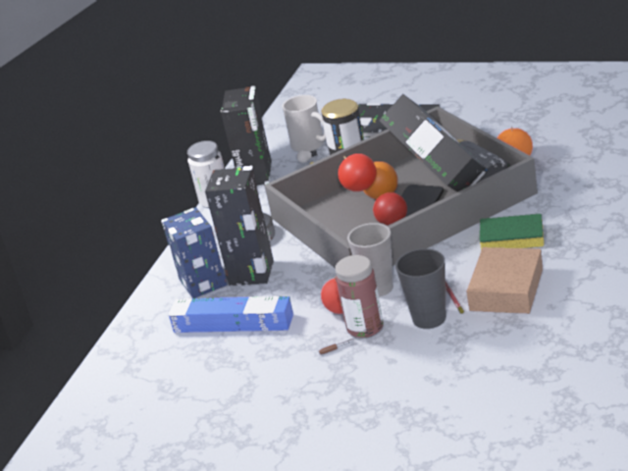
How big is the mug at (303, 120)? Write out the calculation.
Physical size: about 11.7 cm
Endpoints: (298, 95), (310, 150)
Apparent size = sqrt((310 - 298)^2 + (150 - 95)^2) = 56 px
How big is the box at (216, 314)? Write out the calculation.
Physical size: about 21.2 cm
Endpoints: (169, 316), (293, 313)
Apparent size = sqrt((293 - 169)^2 + (316 - 313)^2) = 124 px
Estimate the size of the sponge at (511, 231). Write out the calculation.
Physical size: about 10.7 cm
Endpoints: (480, 235), (542, 229)
Apparent size = sqrt((542 - 480)^2 + (235 - 229)^2) = 62 px
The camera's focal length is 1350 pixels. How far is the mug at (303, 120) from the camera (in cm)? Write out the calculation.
Depth = focal length * physical size / apparent size = 1350 * 11.7 / 56 = 282.1 cm
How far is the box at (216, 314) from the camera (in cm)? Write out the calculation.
Depth = focal length * physical size / apparent size = 1350 * 21.2 / 124 = 230.8 cm
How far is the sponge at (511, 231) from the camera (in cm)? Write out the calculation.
Depth = focal length * physical size / apparent size = 1350 * 10.7 / 62 = 233.0 cm
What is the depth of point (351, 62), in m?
5.243
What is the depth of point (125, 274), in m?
4.240
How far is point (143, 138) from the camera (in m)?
5.007
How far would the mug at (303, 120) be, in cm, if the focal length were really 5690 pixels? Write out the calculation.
Depth = focal length * physical size / apparent size = 5690 * 11.7 / 56 = 1188.8 cm
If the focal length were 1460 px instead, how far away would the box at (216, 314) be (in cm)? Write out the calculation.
Depth = focal length * physical size / apparent size = 1460 * 21.2 / 124 = 249.6 cm
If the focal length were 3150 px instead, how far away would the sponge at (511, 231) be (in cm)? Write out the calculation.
Depth = focal length * physical size / apparent size = 3150 * 10.7 / 62 = 543.6 cm
